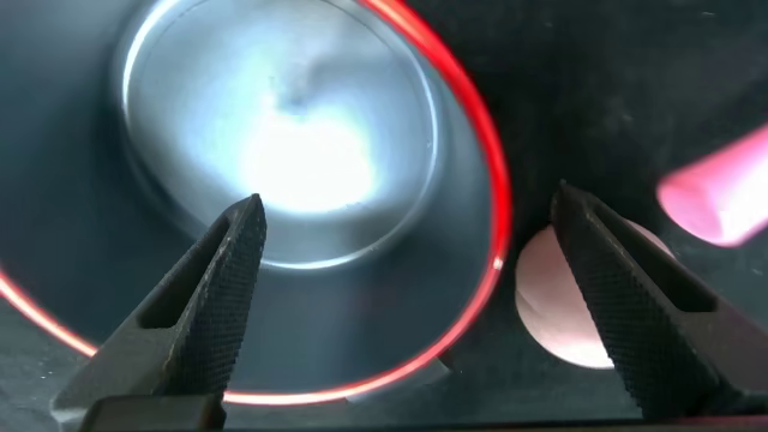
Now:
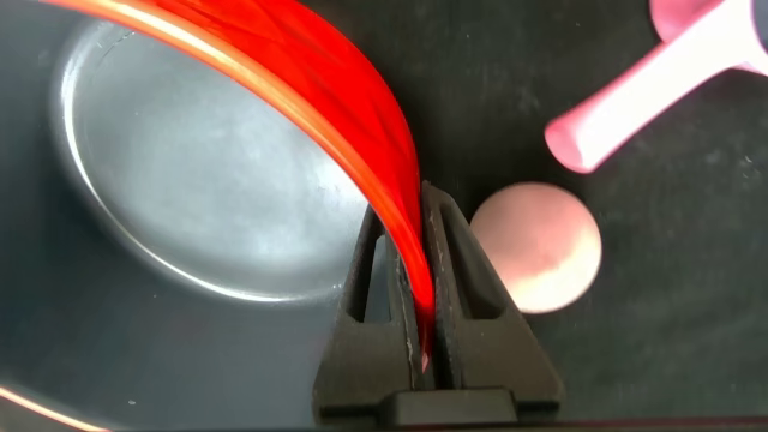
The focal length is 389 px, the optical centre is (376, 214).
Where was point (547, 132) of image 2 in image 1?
[664, 186]
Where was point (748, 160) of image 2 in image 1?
out of view
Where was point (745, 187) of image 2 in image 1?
out of view
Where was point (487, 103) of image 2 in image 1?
[562, 114]
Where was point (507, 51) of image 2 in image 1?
[601, 46]
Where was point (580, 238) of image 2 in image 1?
hidden
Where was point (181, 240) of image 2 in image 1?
hidden
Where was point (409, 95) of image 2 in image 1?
hidden
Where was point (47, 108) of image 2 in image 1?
out of view
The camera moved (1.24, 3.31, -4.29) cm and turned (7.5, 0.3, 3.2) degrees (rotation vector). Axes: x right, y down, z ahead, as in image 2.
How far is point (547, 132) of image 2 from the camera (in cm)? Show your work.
Match in image 1: (664, 186)
Lens distortion: small
Corrected for the turn = (664, 186) rotated by (-7.5, -0.3, -3.2) degrees = (659, 221)
Parallax in x = 659 - 547 = 112 px
Pixels from centre = 659 - 376 = 283 px
Depth = (focal length * move right - pixels from centre * move ahead) / parallax = (389 * 1.24 - 283 * (-4.29)) / 112 = (482.36 - (-1214.07)) / 112 = 1696.43 / 112 = 15.1 cm
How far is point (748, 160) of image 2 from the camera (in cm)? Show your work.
Match in image 1: out of view, so can't triangulate
Depth ~ 20.4 cm
